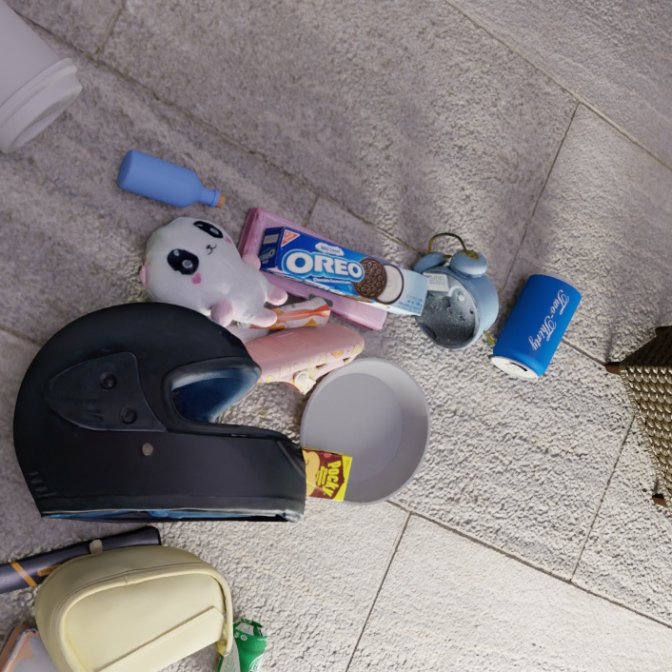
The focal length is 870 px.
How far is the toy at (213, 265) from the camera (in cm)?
103.4
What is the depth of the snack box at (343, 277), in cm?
111.1
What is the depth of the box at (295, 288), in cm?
114.9
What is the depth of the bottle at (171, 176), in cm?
105.7
